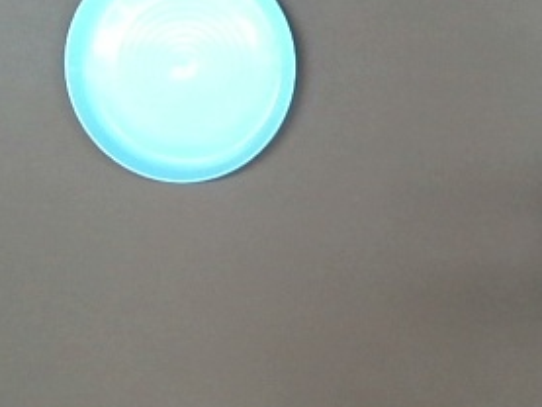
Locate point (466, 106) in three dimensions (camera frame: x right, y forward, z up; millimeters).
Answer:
(159, 604, 79)

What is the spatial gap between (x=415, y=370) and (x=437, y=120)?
0.701ft

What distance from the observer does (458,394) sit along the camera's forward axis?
0.641 metres

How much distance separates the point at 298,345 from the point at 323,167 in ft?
0.506

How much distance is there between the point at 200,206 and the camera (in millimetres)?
640

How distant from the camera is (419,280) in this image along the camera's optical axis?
0.630 m

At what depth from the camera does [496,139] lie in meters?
0.606

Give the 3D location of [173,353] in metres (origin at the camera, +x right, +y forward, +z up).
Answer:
(-0.083, 0.662, -0.128)

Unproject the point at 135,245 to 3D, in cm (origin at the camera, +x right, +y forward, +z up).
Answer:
(-11.2, 65.1, -3.5)

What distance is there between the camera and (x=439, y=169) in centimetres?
61.4

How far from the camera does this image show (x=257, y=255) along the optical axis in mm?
641

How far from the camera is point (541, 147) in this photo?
60.3 cm

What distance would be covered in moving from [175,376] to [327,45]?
0.310m

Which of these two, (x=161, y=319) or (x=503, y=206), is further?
(x=161, y=319)

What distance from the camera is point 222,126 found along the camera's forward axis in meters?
0.620

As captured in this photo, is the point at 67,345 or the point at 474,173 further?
the point at 67,345

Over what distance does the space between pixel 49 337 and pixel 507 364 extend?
0.394 meters

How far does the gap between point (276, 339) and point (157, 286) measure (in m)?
0.111

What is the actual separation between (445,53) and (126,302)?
0.338 m

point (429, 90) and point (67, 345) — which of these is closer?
point (429, 90)

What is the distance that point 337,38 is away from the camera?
607 mm
